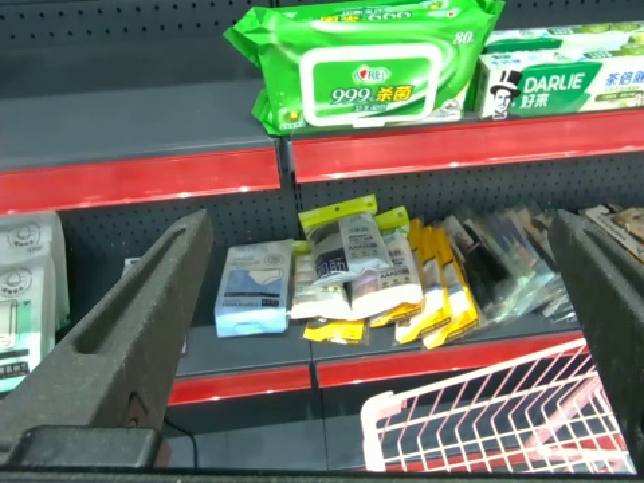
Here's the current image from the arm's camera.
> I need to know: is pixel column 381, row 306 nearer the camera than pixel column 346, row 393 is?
yes
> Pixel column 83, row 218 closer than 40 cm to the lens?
no
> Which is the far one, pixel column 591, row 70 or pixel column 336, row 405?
pixel column 336, row 405
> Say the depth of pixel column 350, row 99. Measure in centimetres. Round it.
37
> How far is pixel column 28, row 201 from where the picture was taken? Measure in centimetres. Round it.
41
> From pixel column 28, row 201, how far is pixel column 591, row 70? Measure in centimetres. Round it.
53
